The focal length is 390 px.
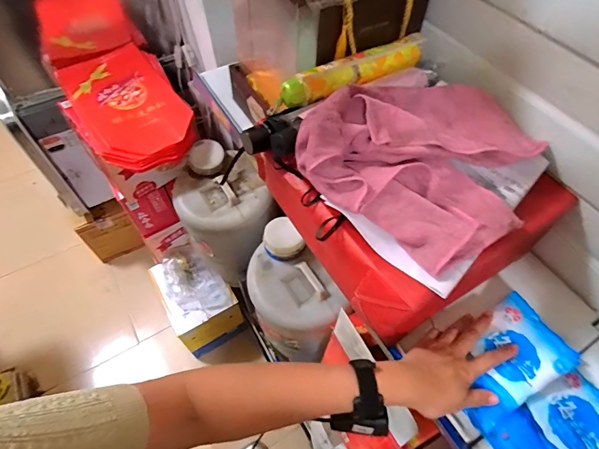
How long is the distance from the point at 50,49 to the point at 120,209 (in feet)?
2.044

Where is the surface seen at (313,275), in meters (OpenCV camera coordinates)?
(0.033, 0.117, 0.882)

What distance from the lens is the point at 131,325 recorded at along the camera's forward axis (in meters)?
1.853

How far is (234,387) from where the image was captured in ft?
1.367

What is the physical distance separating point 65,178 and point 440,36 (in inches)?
49.94

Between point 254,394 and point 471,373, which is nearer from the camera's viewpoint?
point 254,394

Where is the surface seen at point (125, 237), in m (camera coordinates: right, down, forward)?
(-0.754, 0.055, 1.696)

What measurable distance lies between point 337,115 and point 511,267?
0.409m

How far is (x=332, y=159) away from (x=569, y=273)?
0.445 meters

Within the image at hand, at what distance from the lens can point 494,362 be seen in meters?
0.489

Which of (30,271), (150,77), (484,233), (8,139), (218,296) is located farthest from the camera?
(8,139)

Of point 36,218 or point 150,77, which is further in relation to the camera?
point 36,218

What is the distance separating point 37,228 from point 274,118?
5.770 feet

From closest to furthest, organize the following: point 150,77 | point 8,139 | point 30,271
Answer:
point 150,77, point 30,271, point 8,139

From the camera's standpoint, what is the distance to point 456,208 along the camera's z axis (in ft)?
1.625

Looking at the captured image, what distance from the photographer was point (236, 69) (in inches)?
32.03

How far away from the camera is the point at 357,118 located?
47.5cm

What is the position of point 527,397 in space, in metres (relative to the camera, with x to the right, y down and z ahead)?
(0.290, 0.219, 0.484)

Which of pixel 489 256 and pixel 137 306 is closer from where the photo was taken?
pixel 489 256

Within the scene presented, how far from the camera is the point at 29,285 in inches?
66.87

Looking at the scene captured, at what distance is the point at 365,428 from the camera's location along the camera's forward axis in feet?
1.514

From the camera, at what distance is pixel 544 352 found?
0.501 meters

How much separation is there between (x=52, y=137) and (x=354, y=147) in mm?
1121
